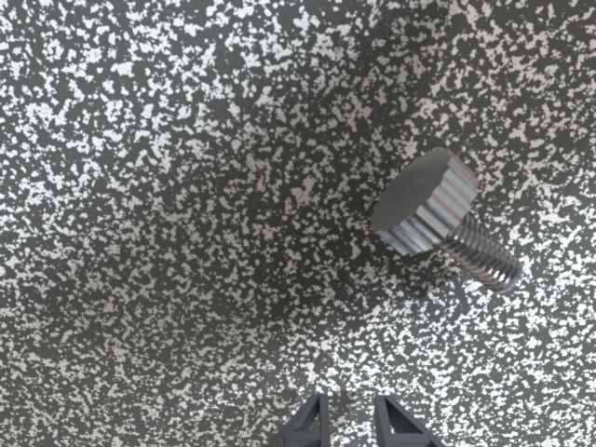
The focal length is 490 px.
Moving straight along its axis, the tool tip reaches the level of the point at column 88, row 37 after one centimetre.
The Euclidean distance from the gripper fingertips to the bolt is five centimetres.
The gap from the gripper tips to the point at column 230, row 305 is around three centimetres.
